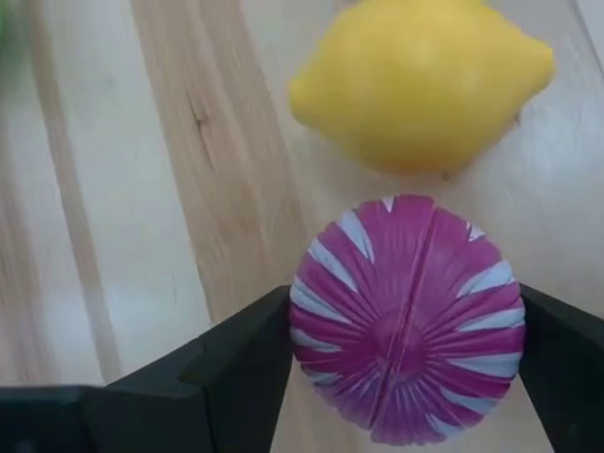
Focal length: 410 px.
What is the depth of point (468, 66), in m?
0.080
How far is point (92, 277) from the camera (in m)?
0.139
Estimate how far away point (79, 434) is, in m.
0.036
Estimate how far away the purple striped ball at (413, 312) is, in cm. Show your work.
True span ~ 4.8 cm
Opposite edges: (326, 400), (487, 239)
Span in the image = sqrt((487 - 326)**2 + (400 - 239)**2) = 228 px
Distance = focal length * true span / span in the image = 410 * 4.8 / 228 = 8.6 cm
